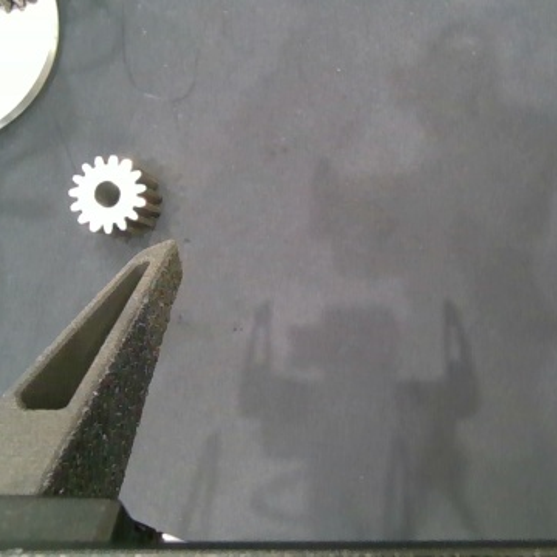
> Would you say the gear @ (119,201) is wider than 2 cm?
yep
> State which way the gear must move sideways for it to be horizontally centred in the photo.
right
